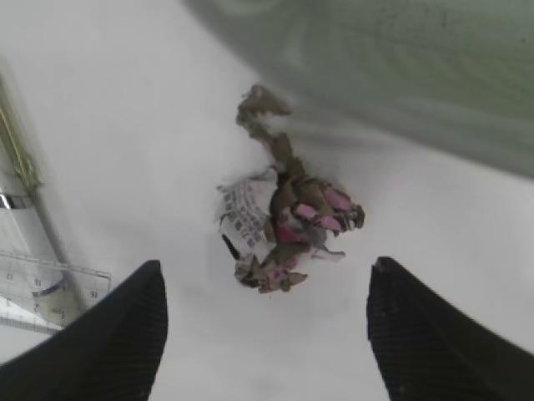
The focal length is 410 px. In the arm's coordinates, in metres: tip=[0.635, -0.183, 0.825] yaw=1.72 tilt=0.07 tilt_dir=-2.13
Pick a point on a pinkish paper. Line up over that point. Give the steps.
Pinkish paper: pixel (288, 220)
Going straight down, the gripper lands at: (265, 254)
Error right in the image ~ 0.008 m
Error up in the image ~ 0.010 m
Image right, in the arm's axes = (cos(yaw), sin(yaw)) = (cos(1.72), sin(1.72)) = (-0.149, 0.989)
Image up, in the arm's axes = (-sin(yaw), cos(yaw)) = (-0.989, -0.149)
Move = error right * image right + error up * image up = 0.008 * (-0.149, 0.989) + 0.010 * (-0.989, -0.149) = (-0.011, 0.006) m
Target = tip + move = (0.635, -0.183) + (-0.011, 0.006) = (0.624, -0.177) m
Distance to move = sqrt((-0.011)**2 + 0.006**2) = 0.013 m
Lined up to begin with (within 0.02 m)? 0.013 < 0.02, so yes
